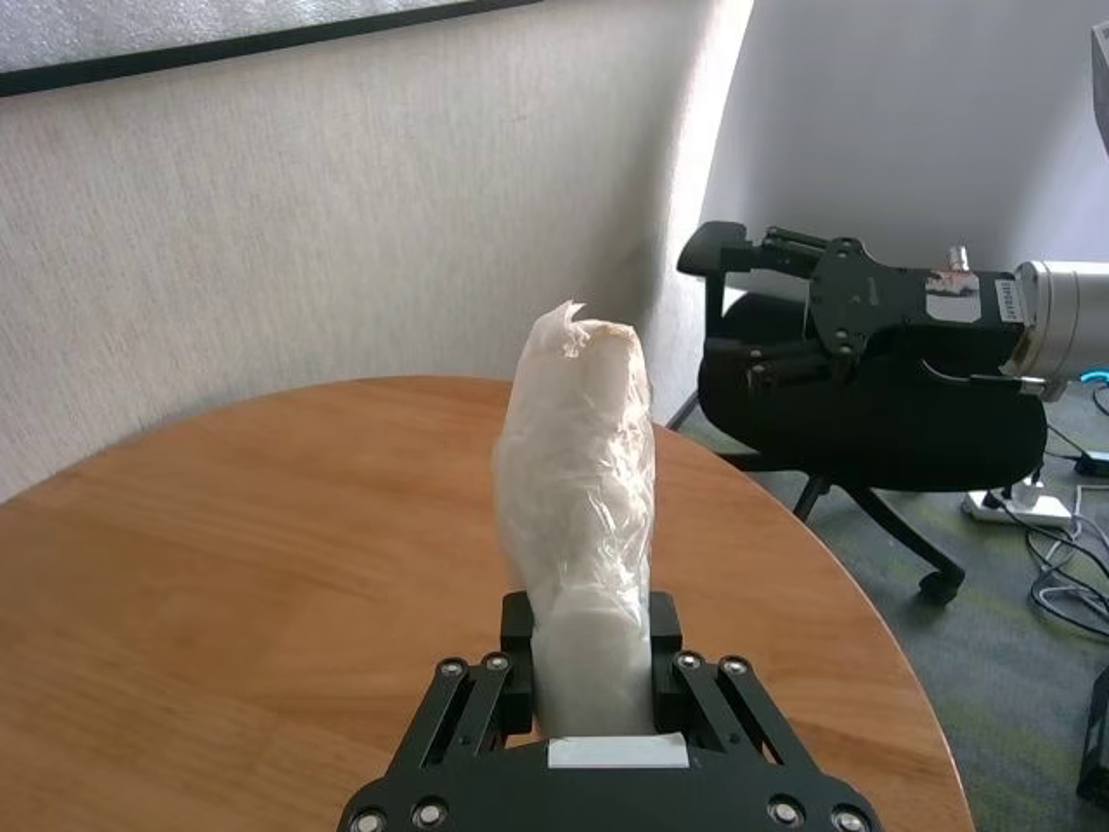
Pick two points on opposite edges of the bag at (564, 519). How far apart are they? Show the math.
Actual span ≈ 3.9 cm
Edges: (498, 519), (652, 519)
Span in the image = 652 − 498 = 154 px
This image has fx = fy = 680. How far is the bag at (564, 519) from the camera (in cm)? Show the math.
Distance = focal length × actual span / span in the image = 680 × 3.9 / 154 = 17.2 cm
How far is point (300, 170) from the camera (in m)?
0.57
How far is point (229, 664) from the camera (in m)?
0.36
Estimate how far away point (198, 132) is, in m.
0.49
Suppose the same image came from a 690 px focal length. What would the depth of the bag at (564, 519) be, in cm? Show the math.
Distance = focal length × actual span / span in the image = 690 × 3.9 / 154 = 17.5 cm
